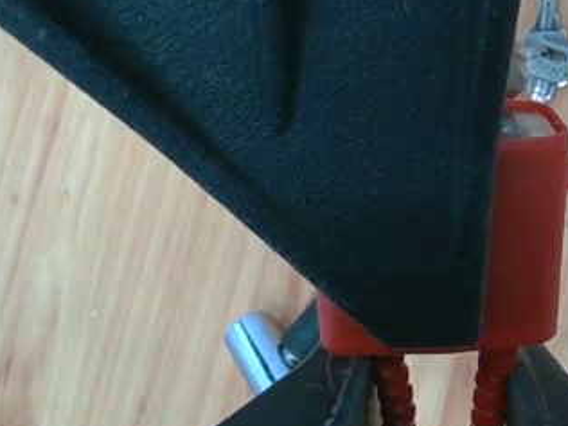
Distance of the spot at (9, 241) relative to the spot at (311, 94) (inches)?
approx 18.9 inches
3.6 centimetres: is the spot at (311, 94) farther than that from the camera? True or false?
True
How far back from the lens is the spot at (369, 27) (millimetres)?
Its depth is about 78 millimetres.
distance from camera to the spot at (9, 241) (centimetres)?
That's 52.9 centimetres.
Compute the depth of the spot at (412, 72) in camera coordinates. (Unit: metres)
The spot at (412, 72) sits about 0.080 metres away.
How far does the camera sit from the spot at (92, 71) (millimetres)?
79 millimetres or so.
